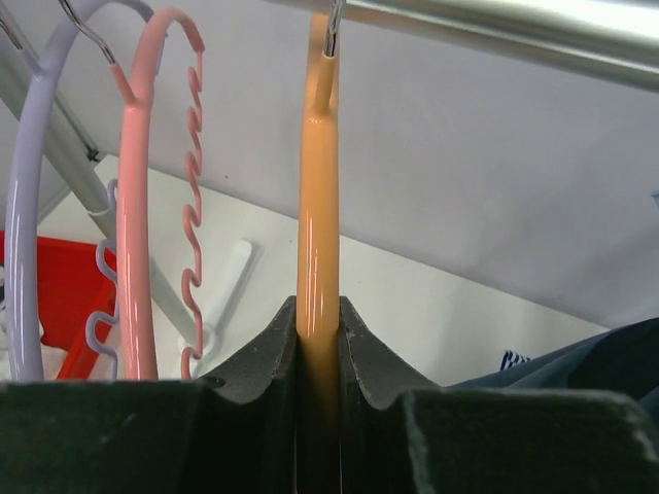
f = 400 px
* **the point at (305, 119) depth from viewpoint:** 127 millimeters
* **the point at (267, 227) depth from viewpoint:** 722 millimeters
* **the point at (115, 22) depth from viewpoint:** 540 millimeters
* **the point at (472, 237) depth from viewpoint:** 602 millimeters
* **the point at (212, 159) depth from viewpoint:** 701 millimeters
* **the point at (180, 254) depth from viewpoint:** 691 millimeters
